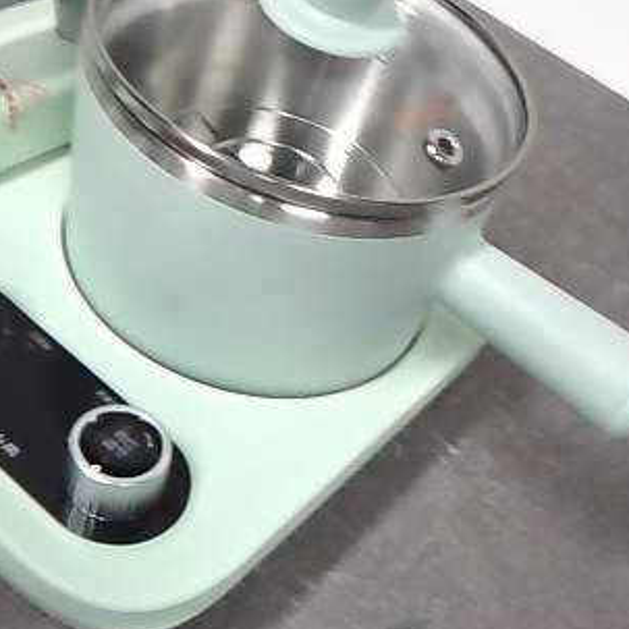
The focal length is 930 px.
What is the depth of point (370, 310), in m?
0.317
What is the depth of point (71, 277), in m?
0.358
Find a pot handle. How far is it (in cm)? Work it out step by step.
Pixel: (567, 345)
Edges: (529, 372), (580, 301)
Apparent span = √((580 − 529)² + (372 − 301)²) = 87 px
Physical span ≈ 2.9 cm
Depth = focal length × physical span / apparent span = 930 × 2.9 / 87 = 31.0 cm
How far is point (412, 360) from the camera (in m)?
0.375
